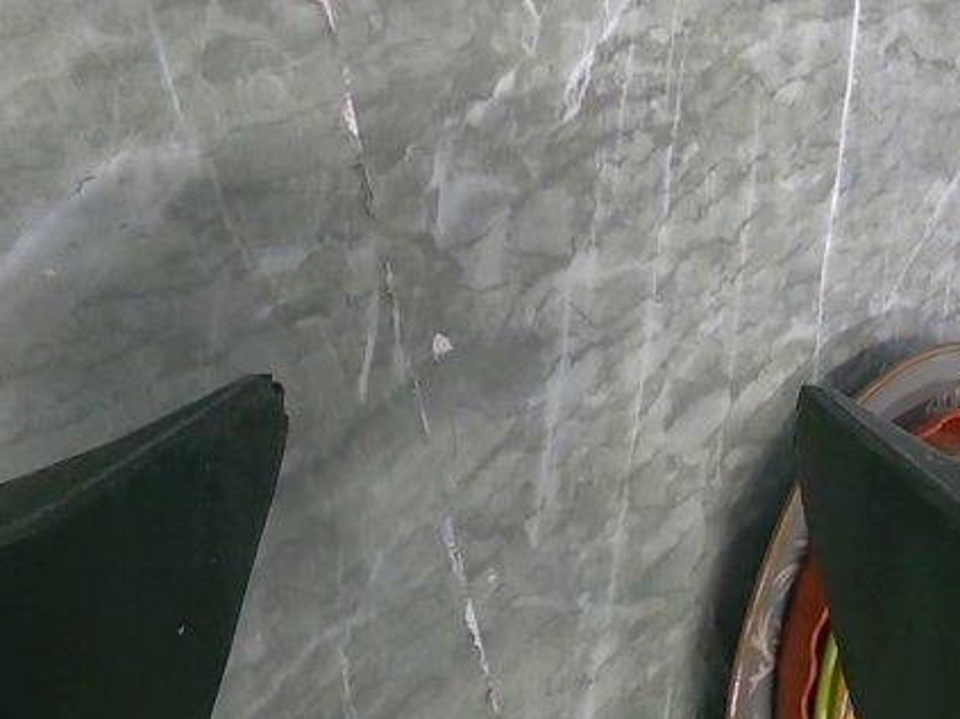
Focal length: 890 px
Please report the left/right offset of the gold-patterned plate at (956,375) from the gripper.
136 mm right to line up with the gold-patterned plate at (956,375).
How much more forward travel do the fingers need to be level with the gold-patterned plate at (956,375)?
93 mm or so.
